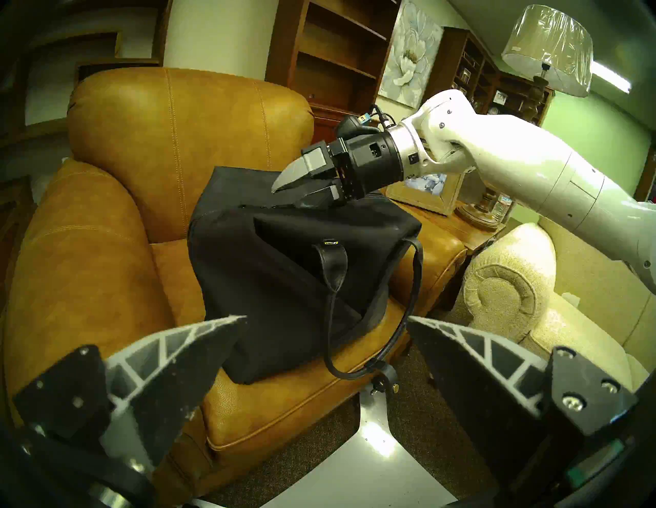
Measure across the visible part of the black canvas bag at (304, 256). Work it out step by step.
True size ≈ 35.4 cm
Endpoints: (199, 284), (420, 227)
Apparent size = √((420 − 199)² + (284 − 227)²) = 228 px
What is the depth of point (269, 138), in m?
0.801
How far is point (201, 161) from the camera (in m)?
0.670
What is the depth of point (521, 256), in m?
0.698
